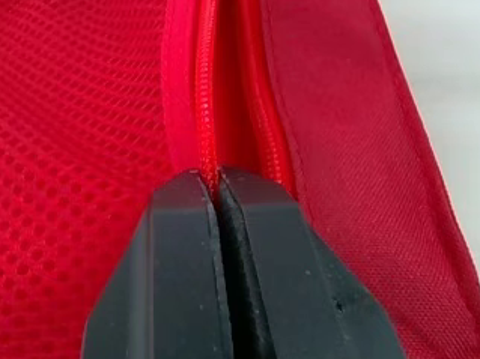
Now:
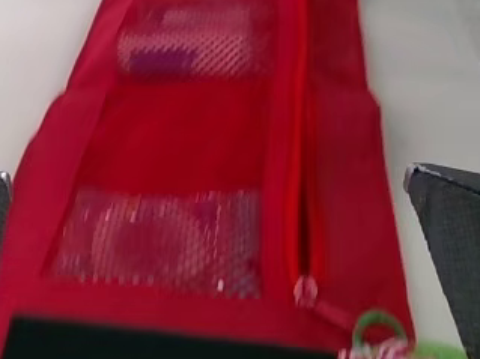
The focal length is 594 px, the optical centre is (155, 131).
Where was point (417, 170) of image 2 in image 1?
on the gripper
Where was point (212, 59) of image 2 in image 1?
out of view
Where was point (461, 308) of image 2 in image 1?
on the gripper
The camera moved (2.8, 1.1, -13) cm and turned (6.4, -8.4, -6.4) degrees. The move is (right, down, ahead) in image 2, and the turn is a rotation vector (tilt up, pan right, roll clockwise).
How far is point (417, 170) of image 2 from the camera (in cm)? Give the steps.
Match in image 1: it moves with the camera, so can't triangulate
Depth ≈ 10.5 cm
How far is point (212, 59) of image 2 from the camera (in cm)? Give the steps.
Match in image 1: out of view, so can't triangulate
Depth ≈ 33.8 cm
